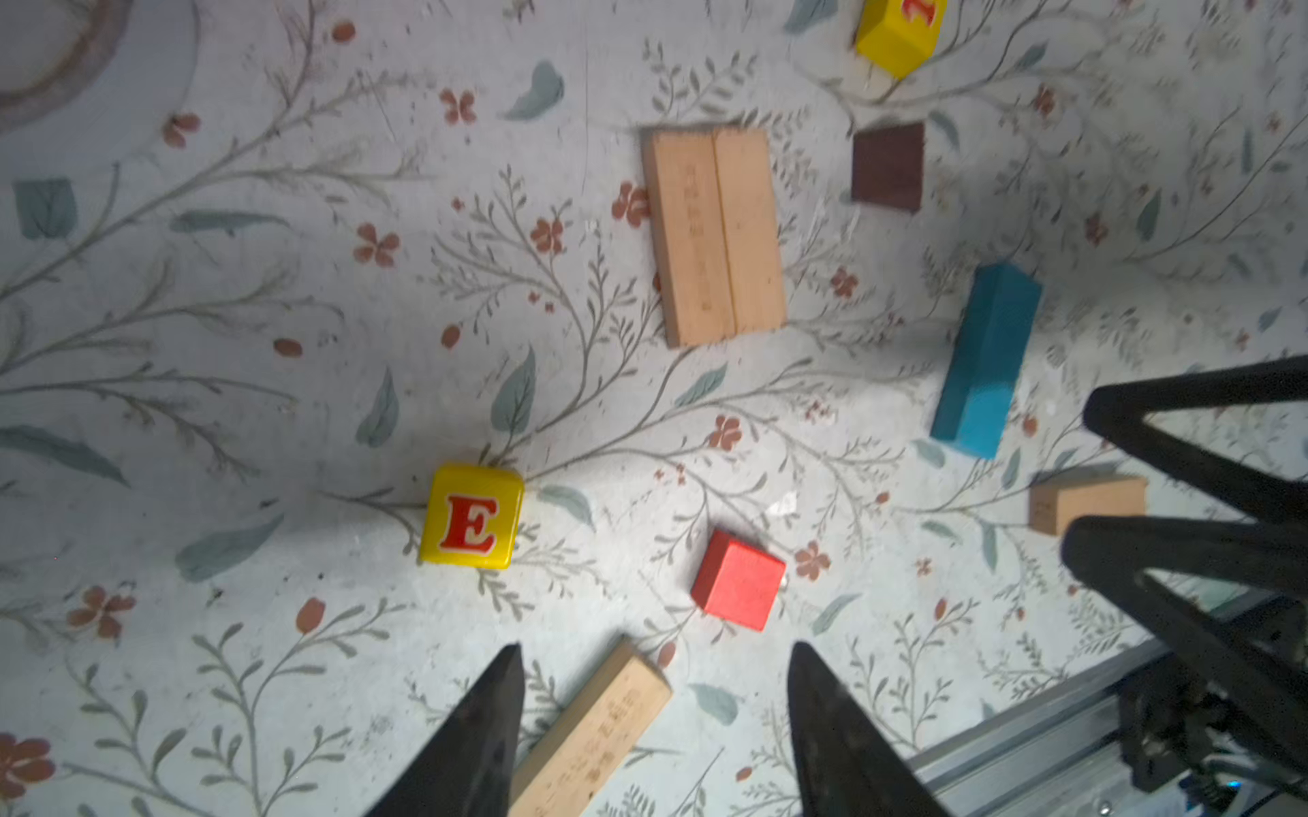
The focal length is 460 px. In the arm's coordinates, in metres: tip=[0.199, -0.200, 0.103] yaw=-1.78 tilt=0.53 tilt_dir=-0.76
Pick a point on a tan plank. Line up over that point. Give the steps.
Tan plank: pixel (742, 157)
Going straight down, the gripper lands at: (579, 540)
Gap right in the image ≈ 0.062 m
Gap up in the image ≈ 0.143 m
Image right, in the arm's axes = (cos(yaw), sin(yaw)) = (cos(-1.78), sin(-1.78)) = (-0.208, -0.978)
Image up, in the arm's axes = (-sin(yaw), cos(yaw)) = (0.978, -0.208)
Move = gap right × image right + gap up × image up = 0.062 × (-0.208, -0.978) + 0.143 × (0.978, -0.208) = (0.127, -0.090) m
Target = tip + move = (0.199, -0.200) + (0.127, -0.090) = (0.326, -0.290) m
Length of the move = √(0.127² + (-0.090)²) = 0.156 m
Lined up already (within 0.02 m)? 0.156 ≥ 0.02, so no
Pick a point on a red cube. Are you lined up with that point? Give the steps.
Red cube: pixel (738, 583)
Going straight down, the gripper lands at: (579, 540)
Gap right in the image ≈ 0.063 m
Gap up in the image ≈ -0.017 m
Image right, in the arm's axes = (cos(yaw), sin(yaw)) = (cos(-1.78), sin(-1.78)) = (-0.208, -0.978)
Image up, in the arm's axes = (-sin(yaw), cos(yaw)) = (0.978, -0.208)
Move = gap right × image right + gap up × image up = 0.063 × (-0.208, -0.978) + (-0.017) × (0.978, -0.208) = (-0.030, -0.058) m
Target = tip + move = (0.199, -0.200) + (-0.030, -0.058) = (0.169, -0.258) m
Length of the move = √((-0.030)² + (-0.058)²) = 0.065 m
Lined up (within 0.02 m)? 0.065 ≥ 0.02, so no
